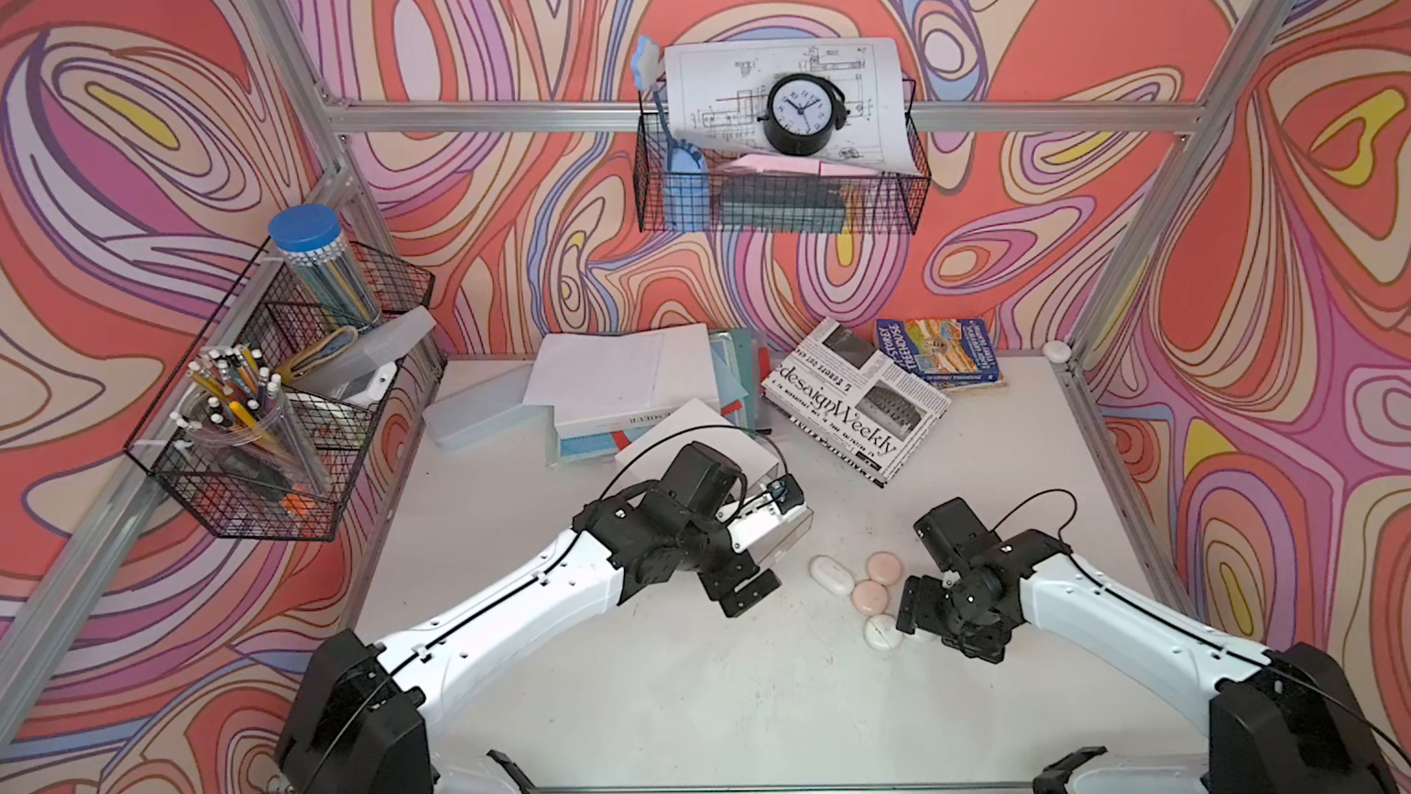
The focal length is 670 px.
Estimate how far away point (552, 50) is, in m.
0.873
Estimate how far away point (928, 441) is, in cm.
109.2
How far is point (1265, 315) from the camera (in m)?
0.829
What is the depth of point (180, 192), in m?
0.689
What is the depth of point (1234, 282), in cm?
87.7
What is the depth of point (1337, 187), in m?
0.731
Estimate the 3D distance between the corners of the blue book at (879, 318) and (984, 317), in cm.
18.9
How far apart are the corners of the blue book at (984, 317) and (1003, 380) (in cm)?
13.7
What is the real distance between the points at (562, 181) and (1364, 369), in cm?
101.3
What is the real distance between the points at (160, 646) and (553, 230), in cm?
72.4
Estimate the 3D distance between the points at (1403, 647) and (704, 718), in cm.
73.6
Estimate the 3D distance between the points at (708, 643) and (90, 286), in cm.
74.9
